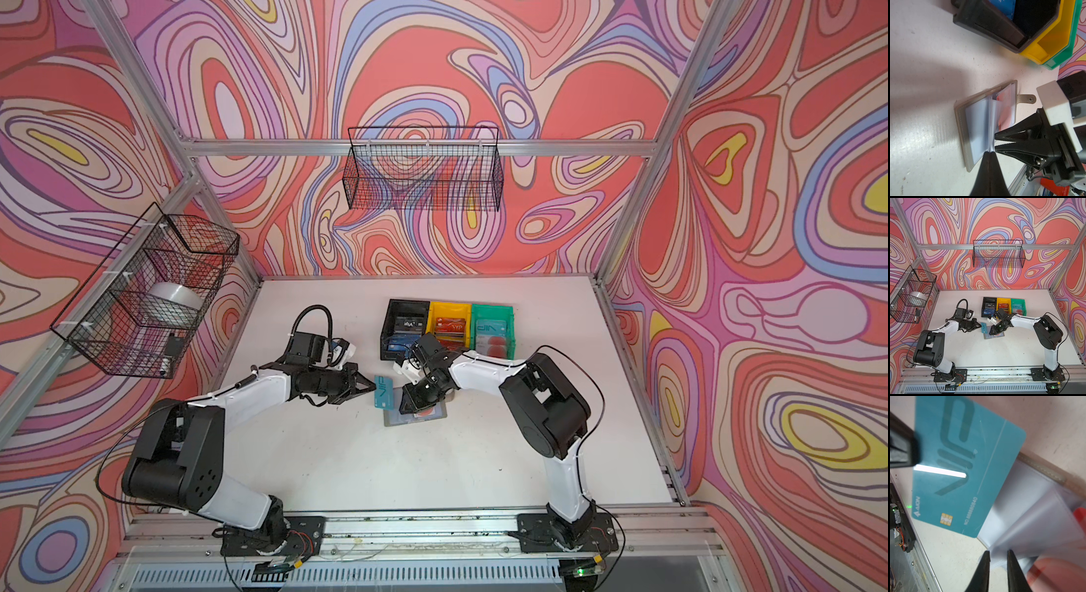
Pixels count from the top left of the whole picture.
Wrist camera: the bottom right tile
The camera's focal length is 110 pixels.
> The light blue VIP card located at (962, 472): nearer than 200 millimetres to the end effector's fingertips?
Yes.
